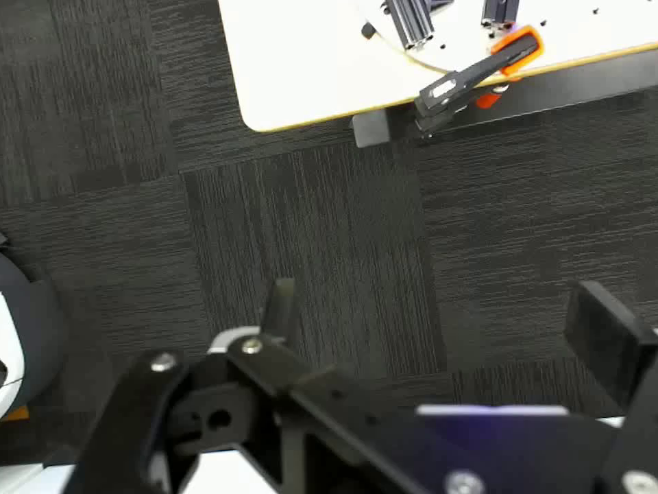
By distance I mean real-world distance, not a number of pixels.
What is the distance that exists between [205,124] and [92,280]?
0.560 metres

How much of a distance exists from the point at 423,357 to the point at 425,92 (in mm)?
1003

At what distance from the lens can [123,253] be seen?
1.427 meters

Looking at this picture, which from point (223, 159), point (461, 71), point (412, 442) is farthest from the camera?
point (223, 159)

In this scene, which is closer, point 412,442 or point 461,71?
point 412,442

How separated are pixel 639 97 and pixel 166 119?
1172 mm

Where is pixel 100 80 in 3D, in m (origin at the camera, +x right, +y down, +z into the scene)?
(-0.620, -0.452, 1.383)

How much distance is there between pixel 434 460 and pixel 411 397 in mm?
1314

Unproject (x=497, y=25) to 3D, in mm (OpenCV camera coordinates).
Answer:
(136, -180, 406)

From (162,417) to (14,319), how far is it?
1.470 metres

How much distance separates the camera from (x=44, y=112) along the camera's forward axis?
1.422 meters

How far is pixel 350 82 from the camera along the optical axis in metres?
0.451

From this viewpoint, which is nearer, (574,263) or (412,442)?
(412,442)

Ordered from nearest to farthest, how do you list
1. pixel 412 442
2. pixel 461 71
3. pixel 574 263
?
1. pixel 412 442
2. pixel 461 71
3. pixel 574 263

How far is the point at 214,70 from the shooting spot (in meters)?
1.322

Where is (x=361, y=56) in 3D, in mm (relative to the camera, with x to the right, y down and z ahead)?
(29, -169, 446)

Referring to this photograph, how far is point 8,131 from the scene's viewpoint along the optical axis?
4.753 feet

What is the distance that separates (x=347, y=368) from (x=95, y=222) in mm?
812

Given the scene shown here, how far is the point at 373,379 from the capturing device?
1.333 m

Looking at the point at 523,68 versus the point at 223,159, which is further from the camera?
the point at 223,159

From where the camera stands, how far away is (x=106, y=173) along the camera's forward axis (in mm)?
1410

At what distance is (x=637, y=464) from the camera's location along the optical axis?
0.072 metres

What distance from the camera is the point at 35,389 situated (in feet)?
4.623
